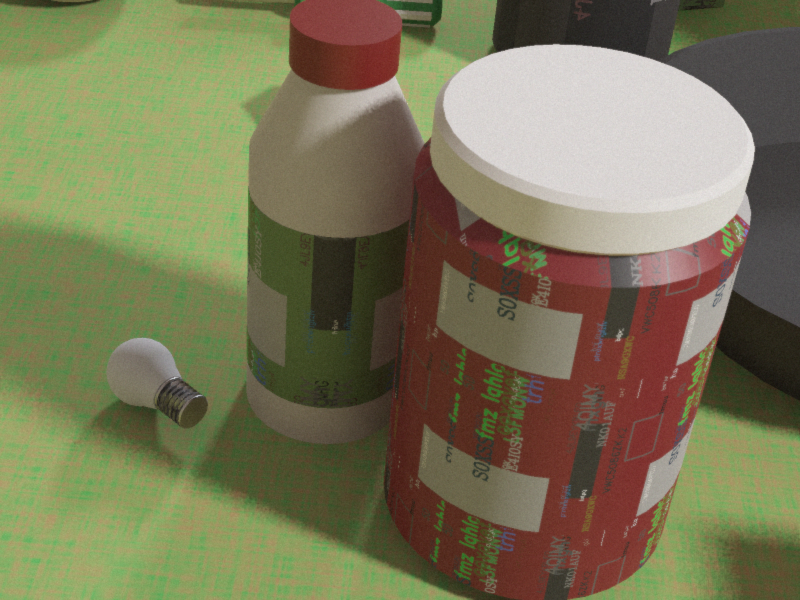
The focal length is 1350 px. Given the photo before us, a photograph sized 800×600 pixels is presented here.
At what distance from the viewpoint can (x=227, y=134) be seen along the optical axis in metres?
0.561

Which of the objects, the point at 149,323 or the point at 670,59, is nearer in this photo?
the point at 149,323

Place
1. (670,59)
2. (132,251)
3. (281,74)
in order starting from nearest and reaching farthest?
(132,251) < (670,59) < (281,74)

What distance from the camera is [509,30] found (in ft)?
2.001

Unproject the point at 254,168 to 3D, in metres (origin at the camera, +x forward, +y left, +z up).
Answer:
(0.375, 0.040, 0.037)

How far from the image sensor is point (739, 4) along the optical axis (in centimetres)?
70.2

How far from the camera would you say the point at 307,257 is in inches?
14.84

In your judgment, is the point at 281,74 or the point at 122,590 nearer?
the point at 122,590

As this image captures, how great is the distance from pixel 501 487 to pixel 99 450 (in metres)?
0.134

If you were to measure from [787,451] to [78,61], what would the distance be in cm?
35.1

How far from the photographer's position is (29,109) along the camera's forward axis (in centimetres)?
56.4

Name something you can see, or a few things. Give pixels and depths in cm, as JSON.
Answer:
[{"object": "bottle", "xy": [330, 226], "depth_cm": 37.0}]

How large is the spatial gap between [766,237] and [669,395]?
210 mm

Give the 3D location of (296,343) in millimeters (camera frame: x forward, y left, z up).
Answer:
(397, 30, -13)

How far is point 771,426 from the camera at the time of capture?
44.2cm

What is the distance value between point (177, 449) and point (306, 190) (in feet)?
0.326

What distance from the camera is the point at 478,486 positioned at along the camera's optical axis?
13.73 inches

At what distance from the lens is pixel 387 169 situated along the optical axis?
0.367m
